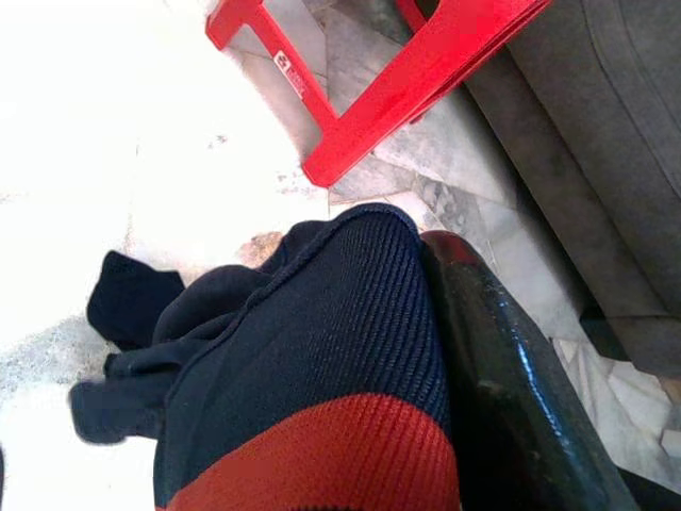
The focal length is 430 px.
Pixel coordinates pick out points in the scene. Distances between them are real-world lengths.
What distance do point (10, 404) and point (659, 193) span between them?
1083 millimetres

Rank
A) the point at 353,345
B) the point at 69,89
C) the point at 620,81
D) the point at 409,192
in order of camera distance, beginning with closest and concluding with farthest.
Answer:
the point at 353,345, the point at 69,89, the point at 620,81, the point at 409,192

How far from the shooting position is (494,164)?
1.118 metres

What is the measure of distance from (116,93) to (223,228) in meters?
0.256

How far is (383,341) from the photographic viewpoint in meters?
0.062

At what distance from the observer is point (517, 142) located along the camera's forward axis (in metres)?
0.985

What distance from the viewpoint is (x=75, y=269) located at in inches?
21.87

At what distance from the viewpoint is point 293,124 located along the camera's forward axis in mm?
781

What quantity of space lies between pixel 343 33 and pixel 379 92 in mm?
424

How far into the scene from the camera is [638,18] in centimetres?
65.7

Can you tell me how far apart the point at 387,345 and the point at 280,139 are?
739mm

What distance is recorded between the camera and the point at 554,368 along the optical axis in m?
0.063

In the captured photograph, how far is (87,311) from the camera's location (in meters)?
0.534

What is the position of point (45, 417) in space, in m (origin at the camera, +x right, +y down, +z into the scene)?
(-0.351, 0.198, 0.500)

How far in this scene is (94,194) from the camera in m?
0.592

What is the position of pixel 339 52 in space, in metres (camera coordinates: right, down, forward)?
(-0.006, -0.418, 0.905)

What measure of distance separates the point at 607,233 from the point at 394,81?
2.402 feet

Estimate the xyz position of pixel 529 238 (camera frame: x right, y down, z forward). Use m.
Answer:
(0.501, -0.030, 1.150)

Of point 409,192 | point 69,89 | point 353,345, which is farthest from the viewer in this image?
point 409,192

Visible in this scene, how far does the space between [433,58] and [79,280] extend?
0.527m

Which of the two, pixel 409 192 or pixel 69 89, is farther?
pixel 409 192

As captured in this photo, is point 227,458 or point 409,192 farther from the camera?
point 409,192

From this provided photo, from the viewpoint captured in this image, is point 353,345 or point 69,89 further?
point 69,89
